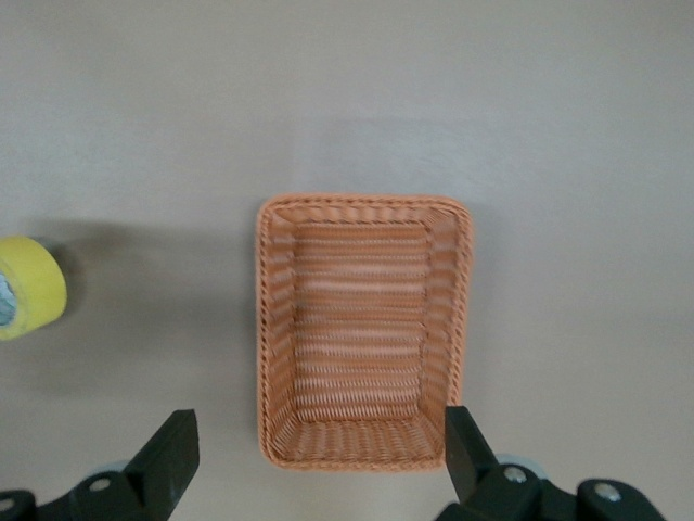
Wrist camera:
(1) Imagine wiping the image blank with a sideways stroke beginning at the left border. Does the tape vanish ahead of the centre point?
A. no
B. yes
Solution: B. yes
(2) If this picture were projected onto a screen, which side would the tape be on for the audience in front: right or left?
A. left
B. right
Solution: A. left
